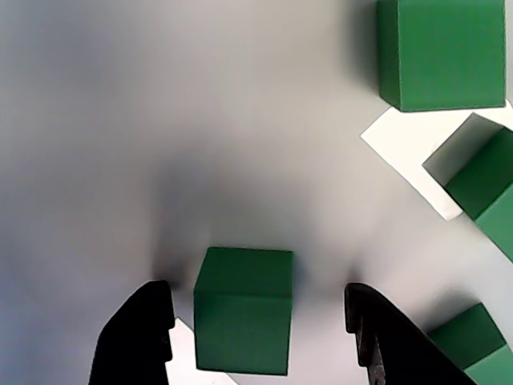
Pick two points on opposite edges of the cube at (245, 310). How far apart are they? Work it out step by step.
Real size ≈ 2.0 cm
Edges: (194, 308), (290, 313)
Size in the image = sqrt((290 - 194)^2 + (313 - 308)^2) = 96 px
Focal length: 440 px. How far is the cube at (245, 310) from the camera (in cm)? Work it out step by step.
Depth = focal length * real size / size in the image = 440 * 2.0 / 96 = 9.2 cm
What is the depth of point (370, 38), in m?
0.09
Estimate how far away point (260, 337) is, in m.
0.09
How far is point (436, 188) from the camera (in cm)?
10.3
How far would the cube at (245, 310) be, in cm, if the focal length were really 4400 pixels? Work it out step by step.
Depth = focal length * real size / size in the image = 4400 * 2.0 / 96 = 91.7 cm
